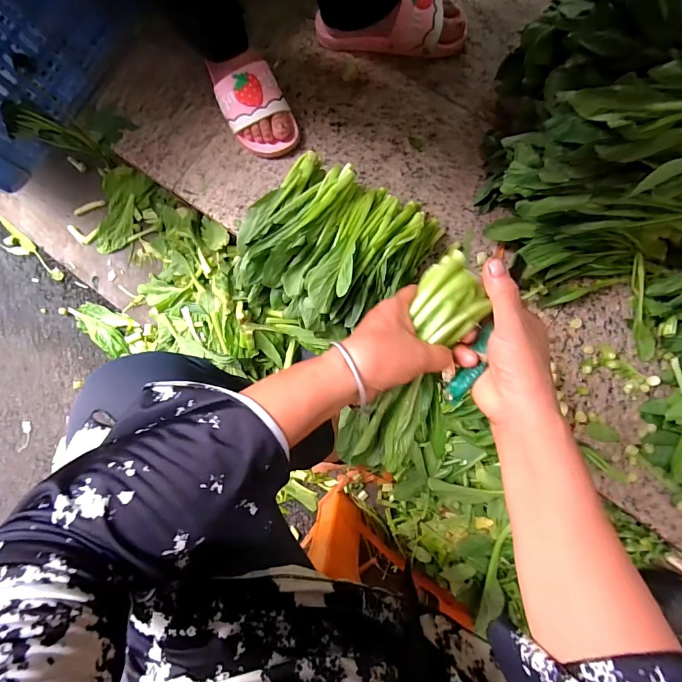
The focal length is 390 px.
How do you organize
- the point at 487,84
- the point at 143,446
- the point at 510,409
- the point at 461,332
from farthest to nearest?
the point at 487,84 → the point at 461,332 → the point at 510,409 → the point at 143,446

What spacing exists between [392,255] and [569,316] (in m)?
0.27

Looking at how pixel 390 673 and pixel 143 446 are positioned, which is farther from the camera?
pixel 390 673

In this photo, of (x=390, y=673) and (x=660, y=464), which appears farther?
(x=660, y=464)

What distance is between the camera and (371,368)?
28.8 cm

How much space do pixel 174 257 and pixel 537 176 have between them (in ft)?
1.89

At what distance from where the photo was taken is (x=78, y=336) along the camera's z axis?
855mm

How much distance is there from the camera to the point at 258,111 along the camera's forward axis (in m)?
0.58

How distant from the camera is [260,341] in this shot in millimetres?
618

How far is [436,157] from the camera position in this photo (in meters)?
0.59

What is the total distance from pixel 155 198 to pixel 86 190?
0.590ft

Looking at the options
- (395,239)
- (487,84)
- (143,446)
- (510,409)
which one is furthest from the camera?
(487,84)

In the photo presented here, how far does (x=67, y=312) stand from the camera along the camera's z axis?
85.4cm

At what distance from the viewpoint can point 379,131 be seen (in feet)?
1.99

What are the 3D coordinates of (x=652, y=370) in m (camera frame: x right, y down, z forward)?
(0.427, 0.041, 0.529)

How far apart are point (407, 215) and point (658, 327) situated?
0.38 m

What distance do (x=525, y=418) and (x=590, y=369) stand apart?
13.05 inches

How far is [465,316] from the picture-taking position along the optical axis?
318 millimetres

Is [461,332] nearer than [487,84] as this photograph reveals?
Yes

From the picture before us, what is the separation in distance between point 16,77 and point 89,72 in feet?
0.34

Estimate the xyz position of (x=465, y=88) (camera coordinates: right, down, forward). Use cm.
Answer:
(19.4, -39.3, 60.1)

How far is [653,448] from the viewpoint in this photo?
51.2cm

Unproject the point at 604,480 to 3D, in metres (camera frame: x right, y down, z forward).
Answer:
(0.352, 0.186, 0.514)
